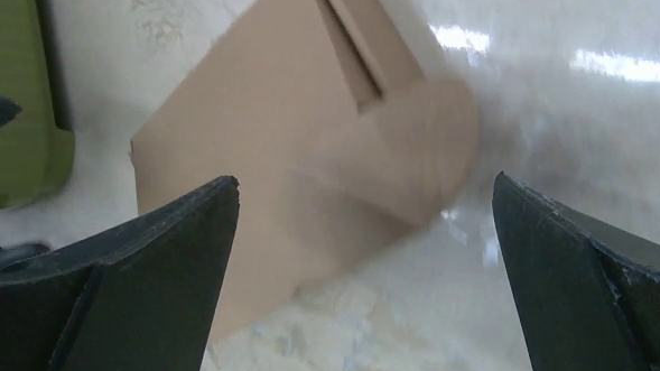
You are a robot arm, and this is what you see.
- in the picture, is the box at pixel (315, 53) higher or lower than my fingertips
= Higher.
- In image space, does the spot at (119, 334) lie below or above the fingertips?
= Below.
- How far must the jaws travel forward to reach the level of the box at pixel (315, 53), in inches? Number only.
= 2.5
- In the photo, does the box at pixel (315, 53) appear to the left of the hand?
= Yes.
